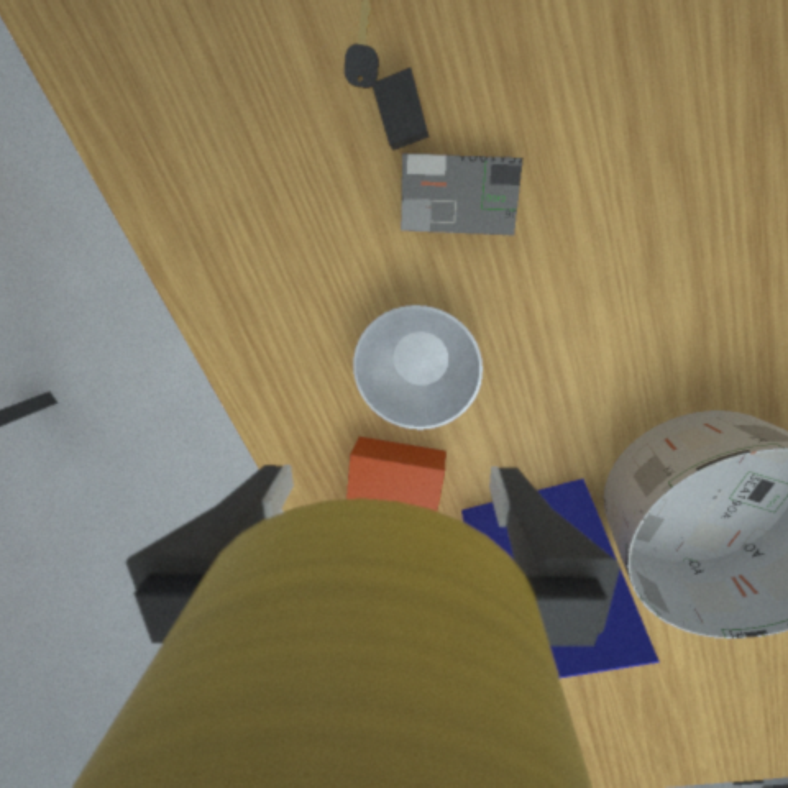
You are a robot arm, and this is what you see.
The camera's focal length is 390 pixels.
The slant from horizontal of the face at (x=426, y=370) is 0°.
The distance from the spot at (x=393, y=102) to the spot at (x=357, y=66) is 2 inches.
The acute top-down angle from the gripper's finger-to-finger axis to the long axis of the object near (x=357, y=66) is 81°.
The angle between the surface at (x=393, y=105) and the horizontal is 0°.
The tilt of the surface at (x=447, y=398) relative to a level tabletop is 49°.
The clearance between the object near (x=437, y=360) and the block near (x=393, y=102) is 5 inches.
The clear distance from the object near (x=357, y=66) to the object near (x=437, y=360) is 7 inches.
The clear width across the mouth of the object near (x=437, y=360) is 4 inches.
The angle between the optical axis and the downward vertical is 23°.
